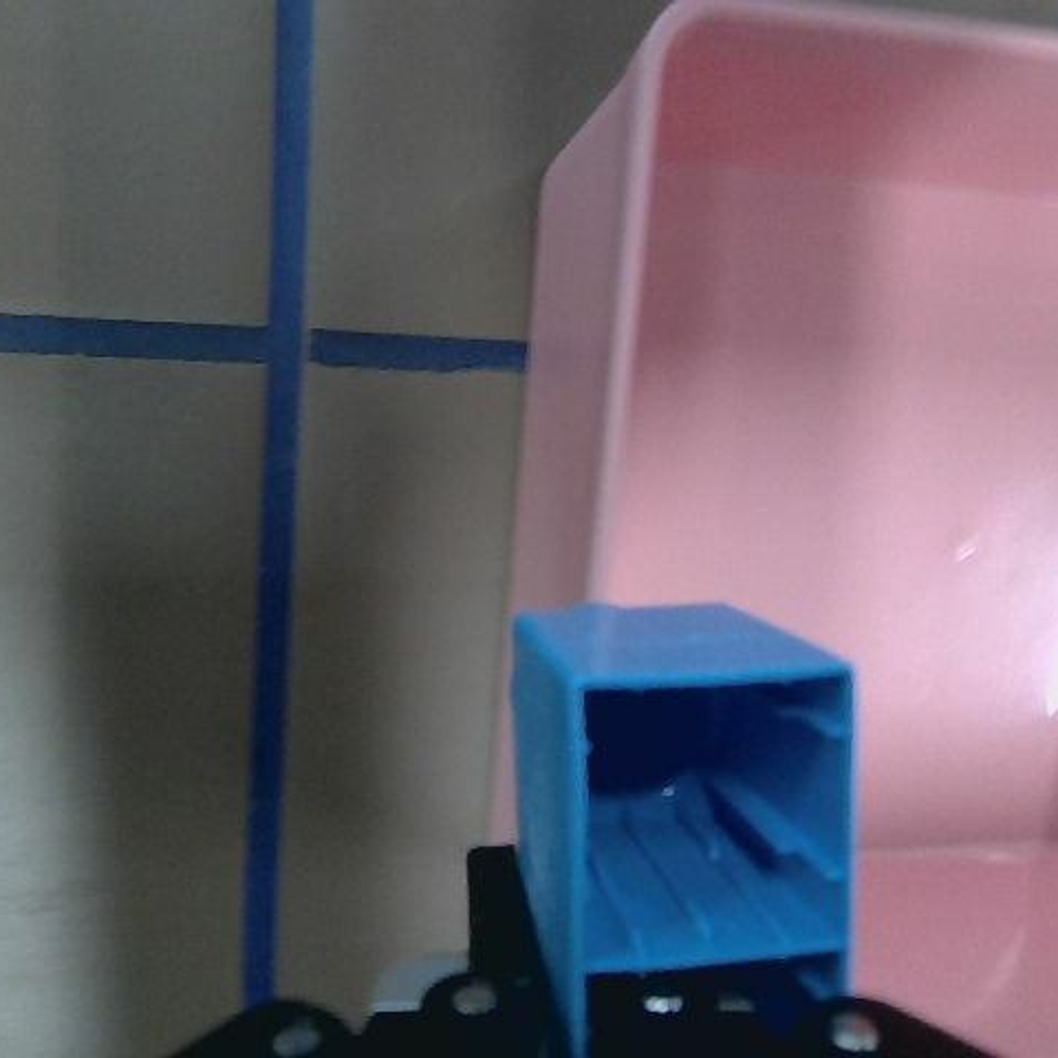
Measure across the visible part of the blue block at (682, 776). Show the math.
True size ≈ 5.0 cm
Edge pixels: (682, 607), (682, 968)
Size in the image = 968 - 607 = 361 px
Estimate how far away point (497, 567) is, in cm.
31.5
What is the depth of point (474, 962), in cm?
12.4
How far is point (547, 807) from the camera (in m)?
0.127
